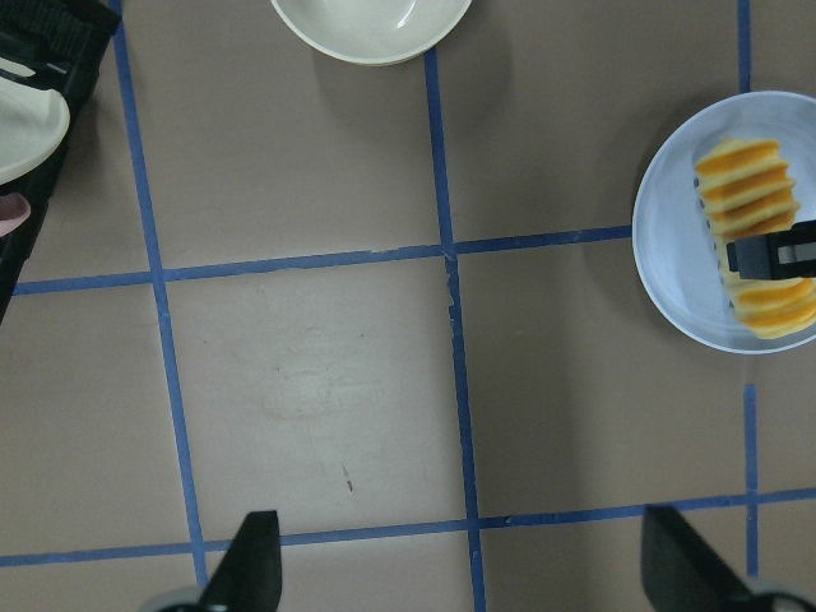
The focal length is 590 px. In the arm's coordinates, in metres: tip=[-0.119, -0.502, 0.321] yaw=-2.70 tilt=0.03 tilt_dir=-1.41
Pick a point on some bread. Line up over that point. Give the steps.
Bread: at (743, 181)
Spot straight below the gripper: (426, 342)
Error right in the image ≈ 0.234 m
Error up in the image ≈ 0.120 m
Image right, in the arm's axes = (cos(yaw), sin(yaw)) = (cos(-2.70), sin(-2.70)) = (-0.904, -0.427)
Image up, in the arm's axes = (-sin(yaw), cos(yaw)) = (0.427, -0.904)
Move = error right · image right + error up · image up = 0.234 · (-0.904, -0.427) + 0.120 · (0.427, -0.904) = (-0.160, -0.208) m
Goal = tip + move = (-0.119, -0.502) + (-0.160, -0.208) = (-0.279, -0.710) m
Distance to move = √((-0.160)² + (-0.208)²) = 0.262 m
Already lined up (within 0.02 m)? 0.262 ≥ 0.02, so no
